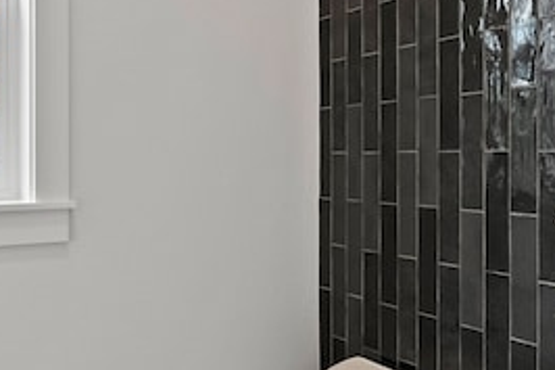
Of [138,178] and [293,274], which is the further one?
[293,274]

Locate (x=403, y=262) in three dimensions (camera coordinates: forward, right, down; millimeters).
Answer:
(1824, 352, 213)

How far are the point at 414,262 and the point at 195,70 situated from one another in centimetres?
81

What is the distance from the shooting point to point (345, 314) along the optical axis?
2053 millimetres

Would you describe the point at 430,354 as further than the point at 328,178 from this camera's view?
No

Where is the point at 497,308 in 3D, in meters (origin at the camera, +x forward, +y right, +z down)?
(1.56, 0.52, 0.29)

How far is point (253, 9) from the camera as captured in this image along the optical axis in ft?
6.47

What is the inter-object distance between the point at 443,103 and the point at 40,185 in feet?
3.41

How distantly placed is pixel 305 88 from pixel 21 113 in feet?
2.86

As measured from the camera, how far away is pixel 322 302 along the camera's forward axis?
215 cm

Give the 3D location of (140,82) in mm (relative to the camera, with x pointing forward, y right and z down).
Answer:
(1776, -370, -279)

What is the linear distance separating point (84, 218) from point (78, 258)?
102mm

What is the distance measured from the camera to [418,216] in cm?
177

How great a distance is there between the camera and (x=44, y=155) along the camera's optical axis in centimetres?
164

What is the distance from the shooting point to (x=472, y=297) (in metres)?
1.62

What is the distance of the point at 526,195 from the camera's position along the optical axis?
148 centimetres

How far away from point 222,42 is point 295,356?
1.01m

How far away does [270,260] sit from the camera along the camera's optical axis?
2.05 m

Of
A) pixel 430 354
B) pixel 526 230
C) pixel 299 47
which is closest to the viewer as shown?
pixel 526 230

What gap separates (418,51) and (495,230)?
0.52m

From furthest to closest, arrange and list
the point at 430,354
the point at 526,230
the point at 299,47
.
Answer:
the point at 299,47 > the point at 430,354 > the point at 526,230

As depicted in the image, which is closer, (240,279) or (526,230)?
(526,230)

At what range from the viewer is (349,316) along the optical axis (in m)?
2.04
